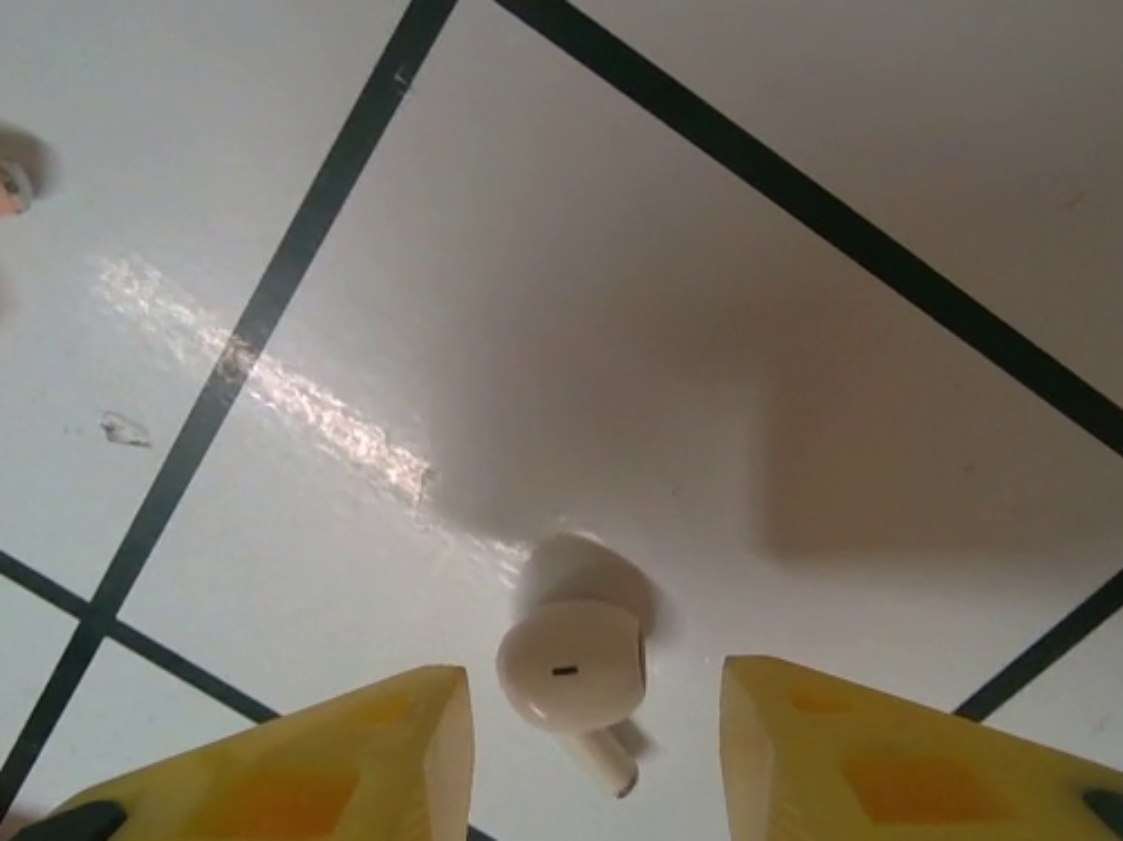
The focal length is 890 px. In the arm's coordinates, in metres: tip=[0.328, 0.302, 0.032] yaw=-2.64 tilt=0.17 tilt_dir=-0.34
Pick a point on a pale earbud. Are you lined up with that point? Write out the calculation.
Pale earbud: pixel (570, 662)
Spot straight below the gripper: (597, 677)
Offset right in the picture ≈ -0.003 m
Offset up in the picture ≈ 0.001 m
Picture right, in the arm's axes = (cos(yaw), sin(yaw)) = (cos(-2.64), sin(-2.64)) = (-0.877, -0.481)
Picture up, in the arm's axes = (-sin(yaw), cos(yaw)) = (0.481, -0.877)
Move = offset right * picture right + offset up * picture up = -0.003 * (-0.877, -0.481) + 0.001 * (0.481, -0.877) = (0.003, 0.001) m
Goal = tip + move = (0.328, 0.302) + (0.003, 0.001) = (0.331, 0.303) m
Distance to move = sqrt(0.003^2 + 0.001^2) = 0.003 m
Lined up (within 0.02 m)? 0.003 < 0.02, so yes
